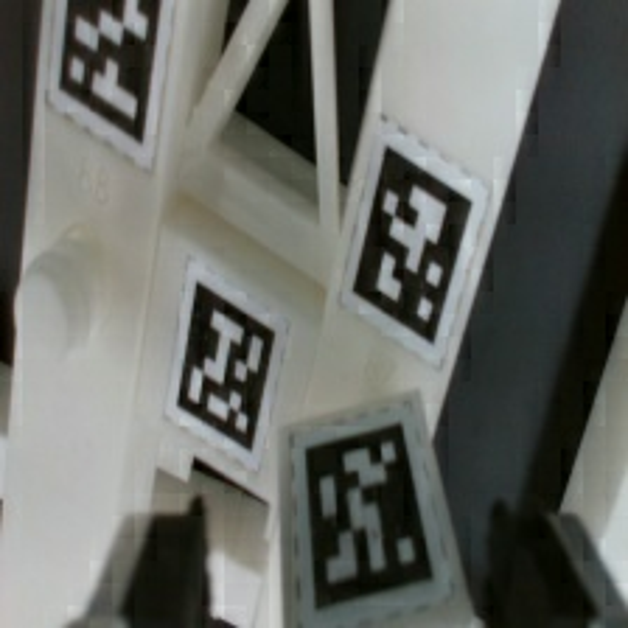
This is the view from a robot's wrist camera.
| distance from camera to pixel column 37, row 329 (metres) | 0.094 |
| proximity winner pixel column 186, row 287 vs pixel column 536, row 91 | pixel column 186, row 287 |
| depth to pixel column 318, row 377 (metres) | 0.105 |
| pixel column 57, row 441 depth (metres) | 0.114 |
